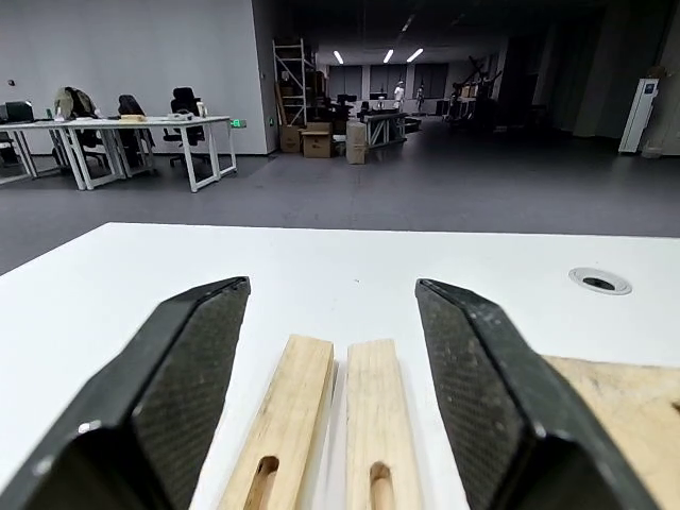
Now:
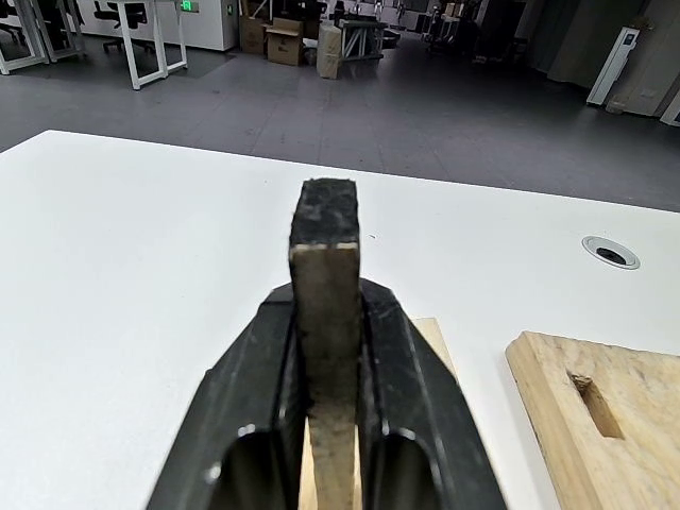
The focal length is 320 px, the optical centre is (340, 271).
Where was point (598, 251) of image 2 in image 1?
[585, 280]
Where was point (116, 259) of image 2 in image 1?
[137, 312]
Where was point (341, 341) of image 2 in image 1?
moved
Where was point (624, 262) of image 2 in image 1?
[612, 289]
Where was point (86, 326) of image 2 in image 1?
[103, 361]
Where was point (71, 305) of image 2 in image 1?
[96, 346]
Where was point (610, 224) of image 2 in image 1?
[604, 255]
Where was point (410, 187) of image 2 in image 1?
[399, 239]
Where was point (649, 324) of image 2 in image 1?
[636, 344]
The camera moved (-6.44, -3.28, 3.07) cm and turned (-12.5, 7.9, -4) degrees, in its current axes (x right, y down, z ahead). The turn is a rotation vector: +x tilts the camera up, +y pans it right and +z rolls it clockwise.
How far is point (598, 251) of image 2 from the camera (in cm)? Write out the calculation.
In image 1: (585, 280)
Lens distortion: small
With the camera's turn undone = (585, 280) rotated by (12.5, -7.9, 4) degrees = (525, 226)
Shift in x = 525 - 598 = -73 px
Pixels from centre = 525 - 340 = 185 px
Depth = (focal length * move right - pixels from centre * move ahead) / shift = (320 * (-6.44) - 185 * 3.07) / (-73) = (-2060.8 - 567.95) / (-73) = -2628.75 / (-73) = 36.0 cm
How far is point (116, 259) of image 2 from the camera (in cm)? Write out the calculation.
In image 1: (137, 312)
Lens distortion: small
With the camera's turn undone = (137, 312) rotated by (12.5, -7.9, 4) degrees = (68, 225)
Shift in x = 68 - 116 = -48 px
Pixels from centre = 68 - 340 = -272 px
Depth = (focal length * move right - pixels from centre * move ahead) / shift = (320 * (-6.44) - (-272) * 3.07) / (-48) = (-2060.8 - (-835.04)) / (-48) = -1225.76 / (-48) = 25.5 cm
